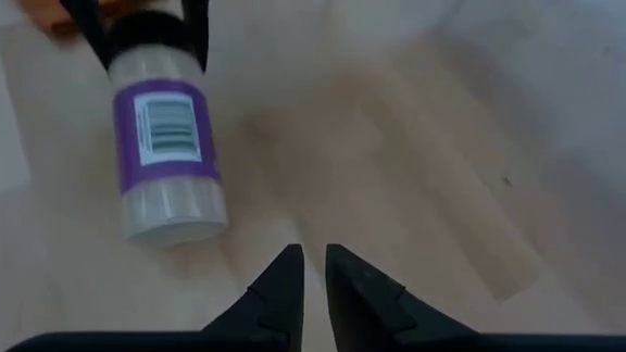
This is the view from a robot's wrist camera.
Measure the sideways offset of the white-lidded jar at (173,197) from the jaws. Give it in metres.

Estimate: 0.058 metres to the left.

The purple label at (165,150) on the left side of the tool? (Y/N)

Y

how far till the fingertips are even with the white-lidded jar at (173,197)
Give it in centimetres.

4.9 centimetres along the approach axis.

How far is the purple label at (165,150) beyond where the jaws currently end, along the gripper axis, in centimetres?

Estimated 6.0 centimetres.

